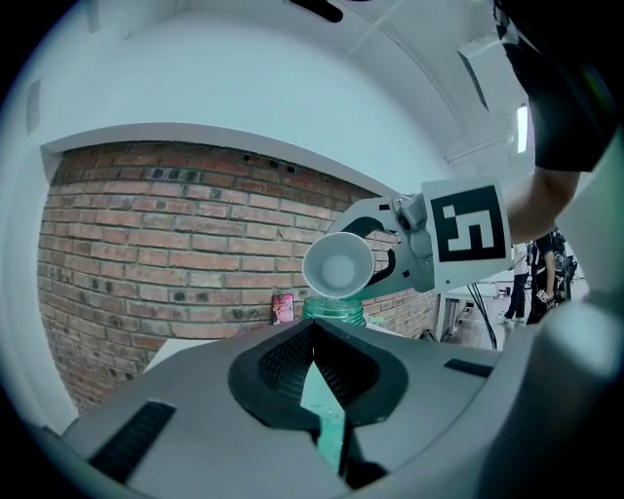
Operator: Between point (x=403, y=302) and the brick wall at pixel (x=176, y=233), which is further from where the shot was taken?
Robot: point (x=403, y=302)
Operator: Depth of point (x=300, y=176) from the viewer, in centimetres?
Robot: 61.8
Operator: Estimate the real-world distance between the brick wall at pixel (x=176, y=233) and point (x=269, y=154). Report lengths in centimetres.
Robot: 43.4
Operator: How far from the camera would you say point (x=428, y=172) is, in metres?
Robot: 1.094
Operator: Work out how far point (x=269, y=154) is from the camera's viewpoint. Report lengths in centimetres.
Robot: 49.8
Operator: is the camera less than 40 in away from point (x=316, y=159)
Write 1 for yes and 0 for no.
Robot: 1
